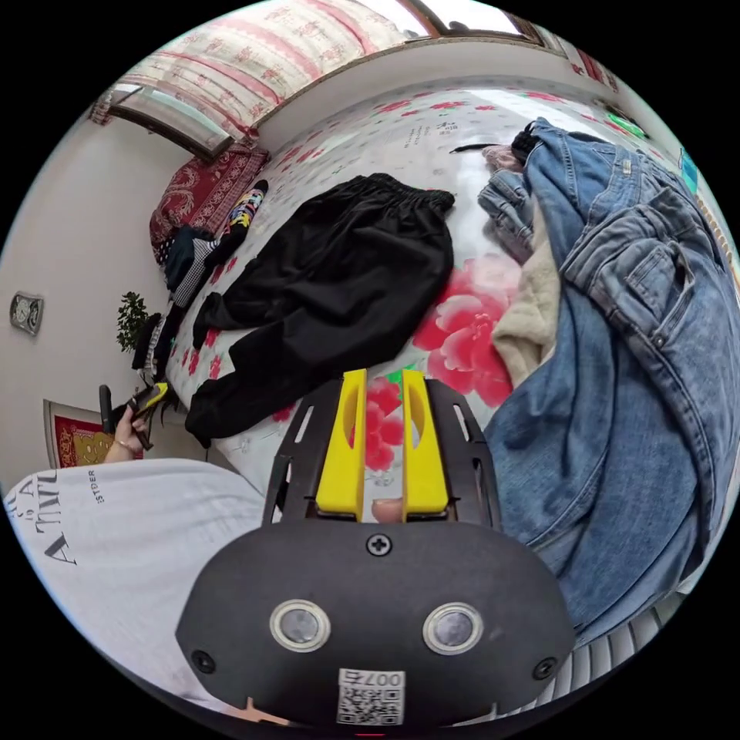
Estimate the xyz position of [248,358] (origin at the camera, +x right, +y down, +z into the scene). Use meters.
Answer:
(-0.191, -0.031, 0.304)

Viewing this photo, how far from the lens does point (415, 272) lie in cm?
22.9

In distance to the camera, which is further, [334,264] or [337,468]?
[334,264]

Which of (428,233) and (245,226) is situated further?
(245,226)

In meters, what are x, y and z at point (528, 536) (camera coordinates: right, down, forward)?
(0.105, 0.106, 0.098)

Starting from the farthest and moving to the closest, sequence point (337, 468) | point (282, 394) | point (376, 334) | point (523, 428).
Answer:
point (282, 394)
point (376, 334)
point (523, 428)
point (337, 468)

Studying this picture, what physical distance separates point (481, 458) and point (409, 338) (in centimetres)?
18.0

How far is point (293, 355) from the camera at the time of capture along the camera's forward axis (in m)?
0.25

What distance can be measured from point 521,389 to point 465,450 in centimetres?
10.4

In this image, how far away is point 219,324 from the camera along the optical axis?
0.46 m

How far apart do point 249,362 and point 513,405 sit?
1.131 ft

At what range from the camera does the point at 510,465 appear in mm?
133

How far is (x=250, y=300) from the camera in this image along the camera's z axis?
41.5 cm

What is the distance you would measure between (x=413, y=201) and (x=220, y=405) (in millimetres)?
504

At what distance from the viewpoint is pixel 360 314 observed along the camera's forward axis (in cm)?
25.8

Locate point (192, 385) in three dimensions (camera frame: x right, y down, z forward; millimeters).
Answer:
(-543, 24, 522)

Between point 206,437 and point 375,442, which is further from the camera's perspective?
point 206,437

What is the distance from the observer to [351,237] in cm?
28.6

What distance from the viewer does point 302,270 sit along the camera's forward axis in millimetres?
346

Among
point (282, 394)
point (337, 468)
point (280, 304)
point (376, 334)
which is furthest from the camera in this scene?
point (280, 304)

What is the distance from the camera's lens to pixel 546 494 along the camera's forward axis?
0.345 ft

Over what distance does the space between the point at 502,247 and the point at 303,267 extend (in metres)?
0.32

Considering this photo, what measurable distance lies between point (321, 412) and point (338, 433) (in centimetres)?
1.4
